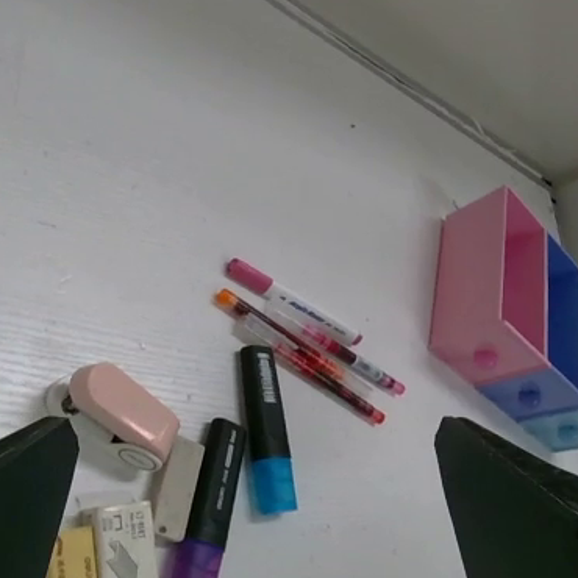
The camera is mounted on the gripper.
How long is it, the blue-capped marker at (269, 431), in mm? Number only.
102
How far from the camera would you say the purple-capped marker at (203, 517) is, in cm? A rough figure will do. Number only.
32
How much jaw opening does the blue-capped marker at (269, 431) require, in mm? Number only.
25
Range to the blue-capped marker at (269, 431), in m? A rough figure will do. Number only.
0.36
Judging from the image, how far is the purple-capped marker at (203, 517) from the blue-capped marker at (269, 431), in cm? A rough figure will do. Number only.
7
